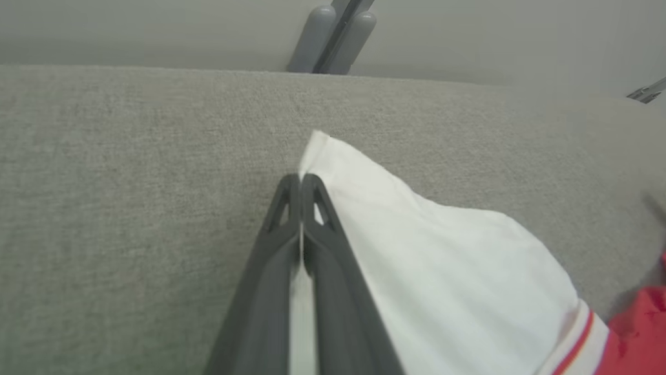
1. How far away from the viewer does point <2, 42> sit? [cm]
32.0 cm.
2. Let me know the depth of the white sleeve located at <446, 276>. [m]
0.155 m.
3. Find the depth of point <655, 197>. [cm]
25.5 cm.
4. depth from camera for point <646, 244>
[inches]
8.7 in.
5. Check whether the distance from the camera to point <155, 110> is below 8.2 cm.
No.
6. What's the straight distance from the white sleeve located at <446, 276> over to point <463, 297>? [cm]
1.1 cm.
